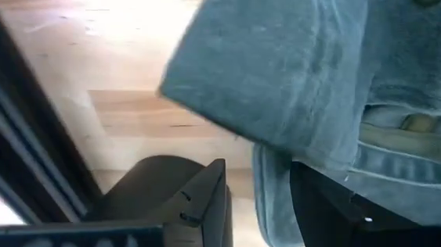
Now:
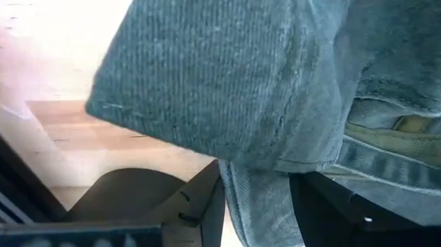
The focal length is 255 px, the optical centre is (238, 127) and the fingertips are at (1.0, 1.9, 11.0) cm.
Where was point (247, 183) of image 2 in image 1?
[273, 171]
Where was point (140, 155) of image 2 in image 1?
[175, 143]
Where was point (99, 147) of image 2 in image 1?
[141, 134]
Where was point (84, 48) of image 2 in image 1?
[145, 45]
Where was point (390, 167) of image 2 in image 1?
[398, 165]
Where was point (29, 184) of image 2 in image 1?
[79, 164]
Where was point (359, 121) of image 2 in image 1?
[371, 121]
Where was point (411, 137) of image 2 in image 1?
[419, 137]
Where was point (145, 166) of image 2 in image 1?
[178, 154]
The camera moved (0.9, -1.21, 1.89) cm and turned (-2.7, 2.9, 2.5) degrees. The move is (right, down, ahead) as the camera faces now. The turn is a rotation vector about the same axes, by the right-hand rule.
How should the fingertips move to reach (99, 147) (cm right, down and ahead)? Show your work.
Match in image 1: (141, 134)
Lens distortion: small, but the parallax is too slight for a reliable depth
Depth by eye ≈ 15.2 cm
Right of the camera = (x − centre x) × depth ÷ focal length = (99 − 238) × 15.2 ÷ 255 = -8.3 cm
Down from the camera = (y − centre y) × depth ÷ focal length = (147 − 127) × 15.2 ÷ 255 = 1.2 cm
Offset = (right, down, depth) − fingertips = (-8.3, 1.2, 15.2) − (1.0, 1.9, 11.0) = (-9.3, -0.7, 4.2) cm
If I closed now, would that point be between the fingertips? no
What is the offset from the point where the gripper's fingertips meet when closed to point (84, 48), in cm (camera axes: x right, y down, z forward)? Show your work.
Match in image 1: (145, 45)
Lens distortion: small
With the camera's turn undone = (145, 45) rotated by (2.7, -2.9, -2.5) degrees = (124, 34)
Shift in x = 124 − 84 = 40 px
Pixels from centre = 124 − 238 = -114 px
Depth = (focal length × move right − pixels from centre × move ahead) ÷ shift = (255 × 0.9 − (-114) × 1.89) ÷ 40 = (229.5 − (-215.46)) ÷ 40 = 444.96 ÷ 40 = 11.1 cm
Right of the camera = (x − centre x) × depth ÷ focal length = (84 − 238) × 11.1 ÷ 255 = -6.7 cm
Down from the camera = (y − centre y) × depth ÷ focal length = (48 − 127) × 11.1 ÷ 255 = -3.4 cm
Offset = (right, down, depth) − fingertips = (-6.7, -3.4, 11.1) − (1.0, 1.9, 11.0) = (-7.7, -5.3, 0.1) cm
If I closed now, would that point be between the fingertips? no
